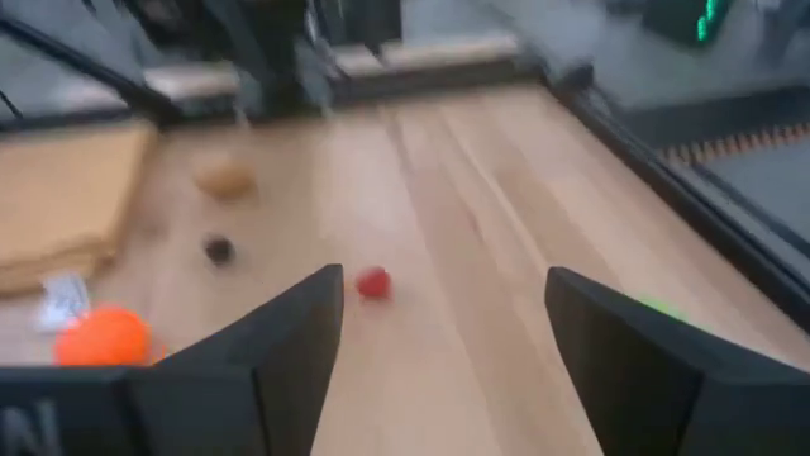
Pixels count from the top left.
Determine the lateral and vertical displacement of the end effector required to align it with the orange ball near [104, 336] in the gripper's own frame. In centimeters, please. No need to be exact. left by 21, down by 11
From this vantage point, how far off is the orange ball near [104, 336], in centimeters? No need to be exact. 27
